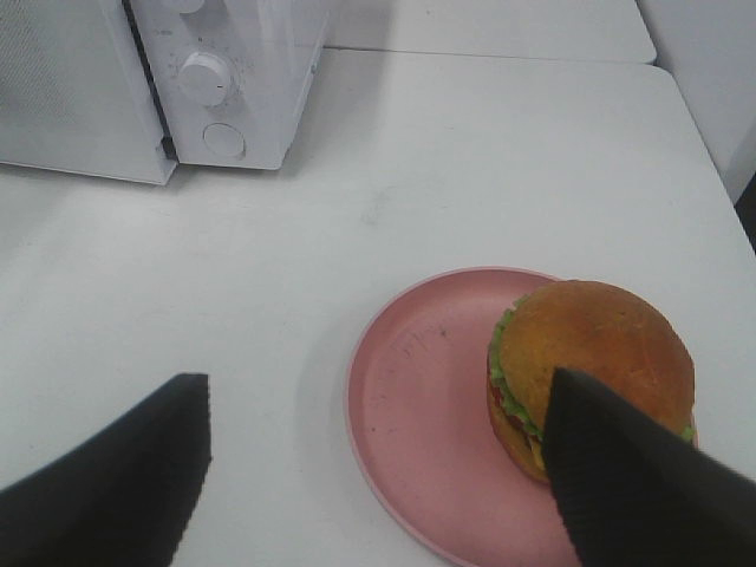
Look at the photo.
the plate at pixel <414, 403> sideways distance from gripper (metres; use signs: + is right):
0.029
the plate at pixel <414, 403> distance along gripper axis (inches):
9.1
